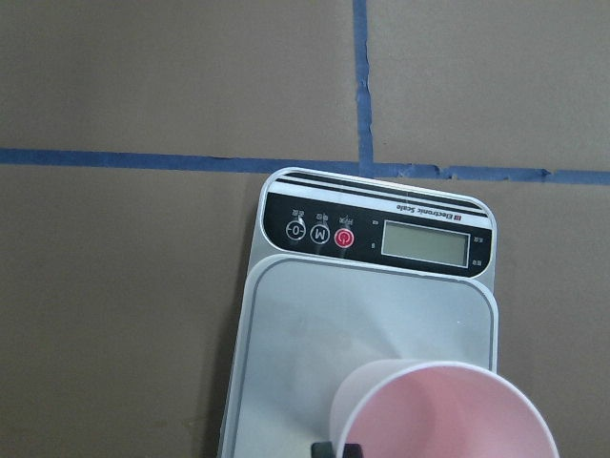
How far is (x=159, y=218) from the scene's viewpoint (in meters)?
0.275

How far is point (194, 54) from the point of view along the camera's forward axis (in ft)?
0.968

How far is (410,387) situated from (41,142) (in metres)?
0.262

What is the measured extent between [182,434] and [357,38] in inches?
11.00

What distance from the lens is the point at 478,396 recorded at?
0.680ft

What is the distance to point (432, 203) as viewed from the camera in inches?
10.81

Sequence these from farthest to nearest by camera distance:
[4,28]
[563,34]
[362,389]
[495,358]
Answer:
1. [563,34]
2. [4,28]
3. [495,358]
4. [362,389]

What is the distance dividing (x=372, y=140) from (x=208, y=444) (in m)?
0.215

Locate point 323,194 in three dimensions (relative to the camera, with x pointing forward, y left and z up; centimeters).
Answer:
(26.8, -1.1, 2.3)

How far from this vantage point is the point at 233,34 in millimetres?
300

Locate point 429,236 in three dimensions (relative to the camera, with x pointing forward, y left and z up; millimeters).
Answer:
(271, -76, -3)

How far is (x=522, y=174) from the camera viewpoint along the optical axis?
30.8cm

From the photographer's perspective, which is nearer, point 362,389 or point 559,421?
point 362,389

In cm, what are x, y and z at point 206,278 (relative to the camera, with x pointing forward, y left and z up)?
(27.3, 6.1, -2.9)

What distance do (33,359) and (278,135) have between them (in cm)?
19.9

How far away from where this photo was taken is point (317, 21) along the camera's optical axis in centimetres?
30.8

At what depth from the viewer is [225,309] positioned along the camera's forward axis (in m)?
0.271

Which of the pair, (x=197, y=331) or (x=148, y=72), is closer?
(x=197, y=331)

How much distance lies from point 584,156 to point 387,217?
16.3 centimetres

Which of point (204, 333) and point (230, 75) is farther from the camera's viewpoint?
point (230, 75)

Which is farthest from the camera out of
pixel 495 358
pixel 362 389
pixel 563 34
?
pixel 563 34

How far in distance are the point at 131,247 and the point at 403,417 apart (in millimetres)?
185

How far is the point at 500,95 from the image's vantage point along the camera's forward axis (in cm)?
31.5
